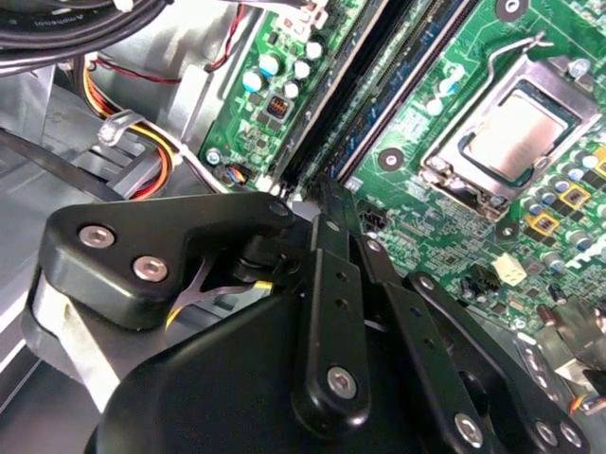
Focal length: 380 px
Identify the one closer to the camera: the spot at pixel (392, 289) or the spot at pixel (49, 425).
Answer:
the spot at pixel (392, 289)
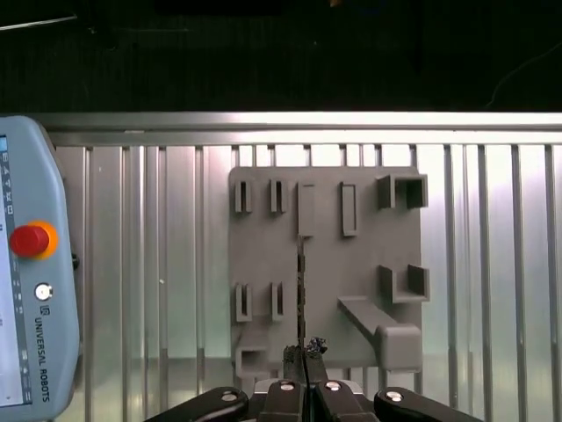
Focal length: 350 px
Identify the one closer to the camera: the slatted aluminium table at (493, 264) or the red button at (31, 238).
Answer:
the red button
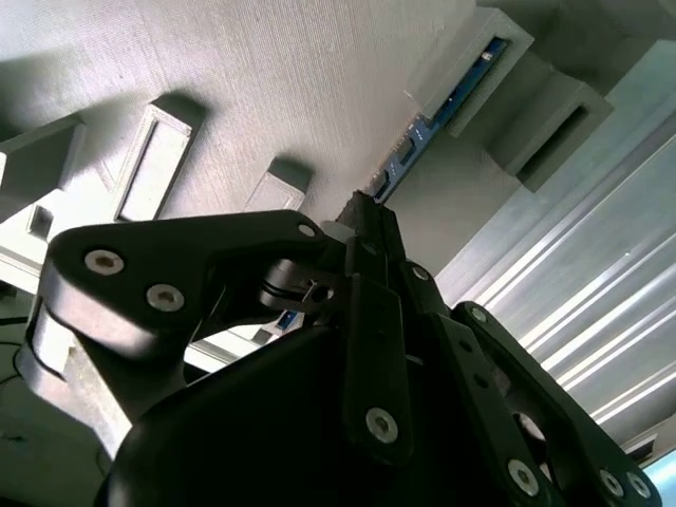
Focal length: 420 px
Identify the one closer to the camera: the spot at pixel (437, 200) or the pale grey fixture at (549, 117).
Answer:
the pale grey fixture at (549, 117)
